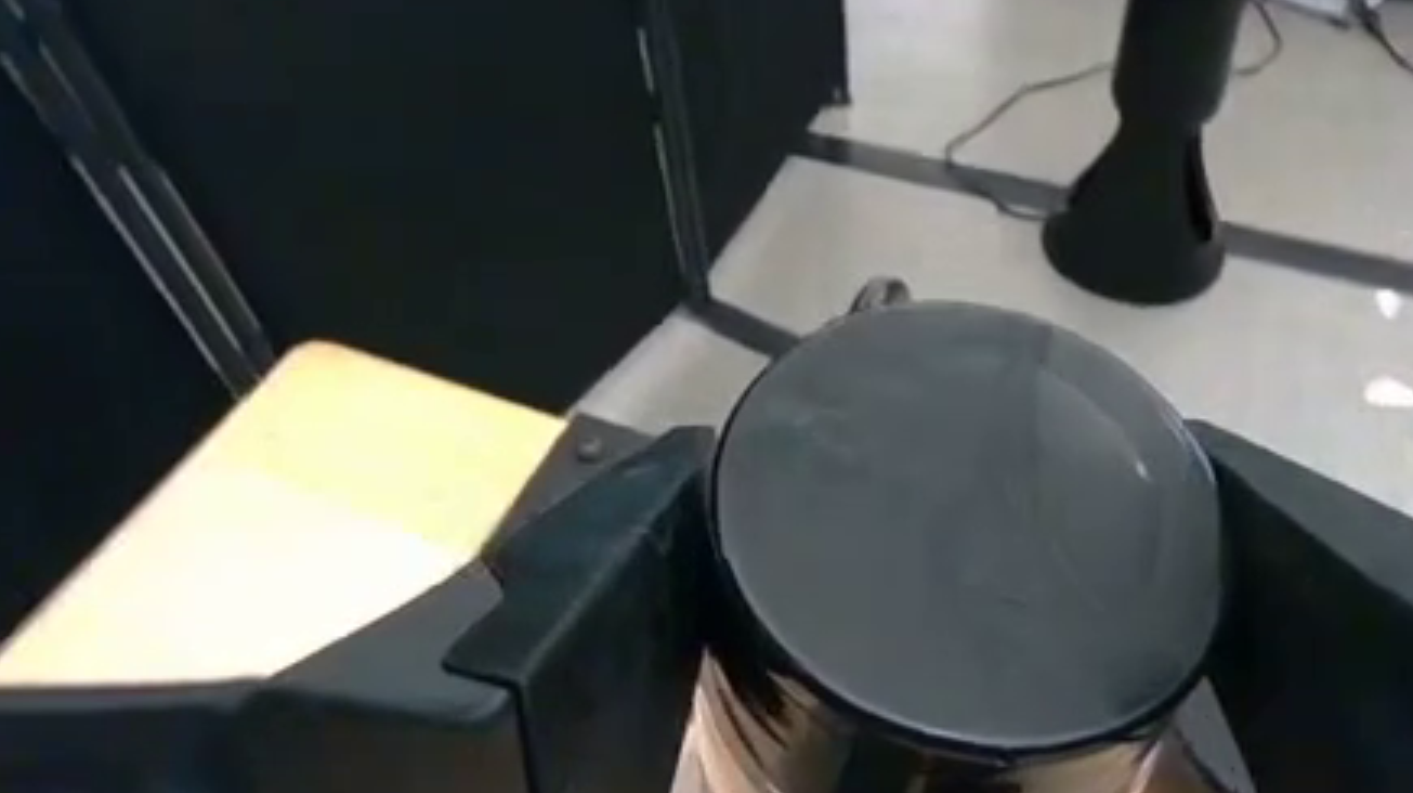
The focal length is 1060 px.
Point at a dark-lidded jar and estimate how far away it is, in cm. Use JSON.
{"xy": [963, 524], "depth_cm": 8.8}
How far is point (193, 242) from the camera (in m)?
0.78
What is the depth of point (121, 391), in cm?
79.9
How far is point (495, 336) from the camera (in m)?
1.13
